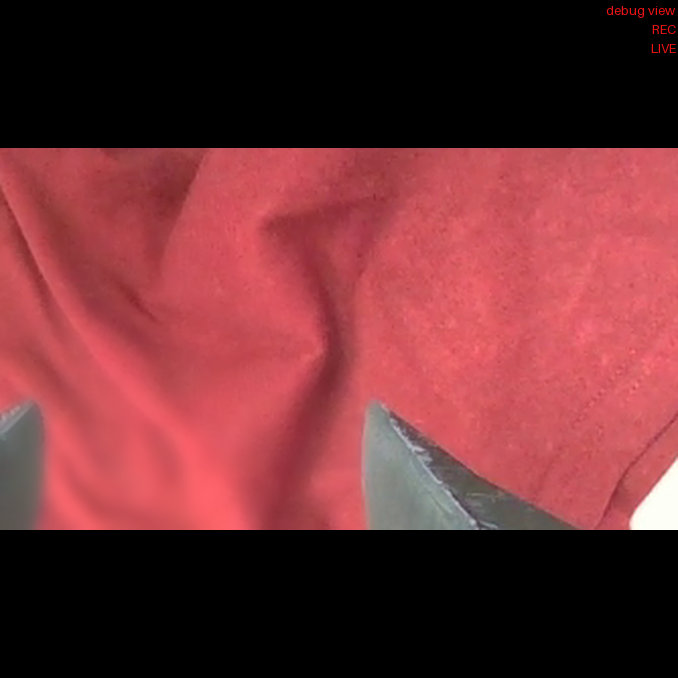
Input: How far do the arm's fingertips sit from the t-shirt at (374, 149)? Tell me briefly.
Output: 0.149 m.
